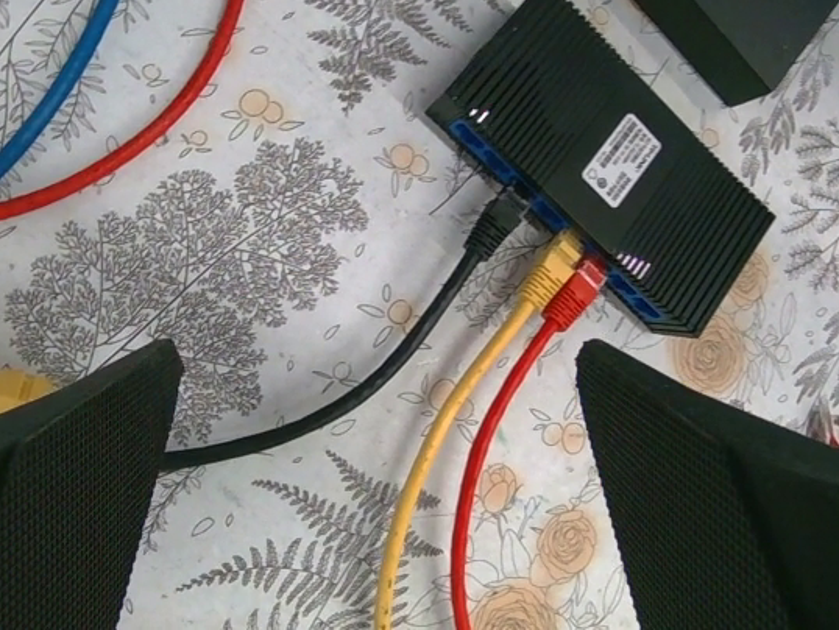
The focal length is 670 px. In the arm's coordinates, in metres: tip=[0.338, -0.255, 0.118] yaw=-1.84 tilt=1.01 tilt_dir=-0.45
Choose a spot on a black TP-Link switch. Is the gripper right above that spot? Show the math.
Black TP-Link switch: at (563, 123)
Going straight down, the gripper lands at: (304, 344)
Offset right in the image ≈ 0.094 m
Offset up in the image ≈ 0.084 m
Image right, in the arm's axes = (cos(yaw), sin(yaw)) = (cos(-1.84), sin(-1.84)) = (-0.266, -0.964)
Image up, in the arm's axes = (-sin(yaw), cos(yaw)) = (0.964, -0.266)
Move = offset right * image right + offset up * image up = 0.094 * (-0.266, -0.964) + 0.084 * (0.964, -0.266) = (0.056, -0.113) m
Target = tip + move = (0.338, -0.255) + (0.056, -0.113) = (0.394, -0.368) m
Distance to move = sqrt(0.056^2 + (-0.113)^2) = 0.126 m
Lined up (within 0.02 m)? 0.126 >= 0.02, so no
